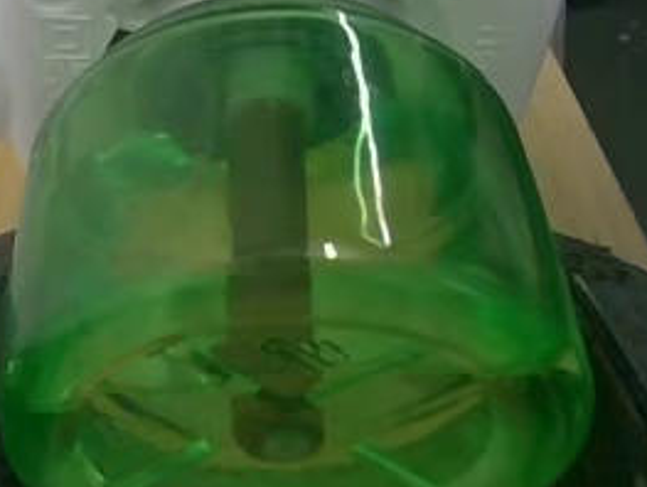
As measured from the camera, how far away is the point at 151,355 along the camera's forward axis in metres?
0.064

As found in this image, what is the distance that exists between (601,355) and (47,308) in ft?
0.131

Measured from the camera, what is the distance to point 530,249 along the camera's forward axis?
2.83 inches

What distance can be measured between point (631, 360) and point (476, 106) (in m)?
0.022

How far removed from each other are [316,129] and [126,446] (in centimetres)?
2.6

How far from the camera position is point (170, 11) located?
0.271 feet

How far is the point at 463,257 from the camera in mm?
67

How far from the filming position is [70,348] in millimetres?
63

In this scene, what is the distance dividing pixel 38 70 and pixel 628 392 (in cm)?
5.6

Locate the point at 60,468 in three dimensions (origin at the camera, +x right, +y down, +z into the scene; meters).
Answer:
(-0.019, 0.016, 0.069)

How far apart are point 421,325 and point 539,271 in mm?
11

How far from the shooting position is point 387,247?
0.213 ft

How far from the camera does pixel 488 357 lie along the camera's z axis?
0.218ft

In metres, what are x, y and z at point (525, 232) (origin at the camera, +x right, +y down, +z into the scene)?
(0.014, -0.001, 0.073)

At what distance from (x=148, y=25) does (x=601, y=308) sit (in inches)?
1.64

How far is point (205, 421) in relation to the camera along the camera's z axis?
0.069 meters

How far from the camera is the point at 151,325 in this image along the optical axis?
0.063 meters

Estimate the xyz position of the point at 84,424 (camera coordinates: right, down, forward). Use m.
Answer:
(-0.017, 0.012, 0.067)
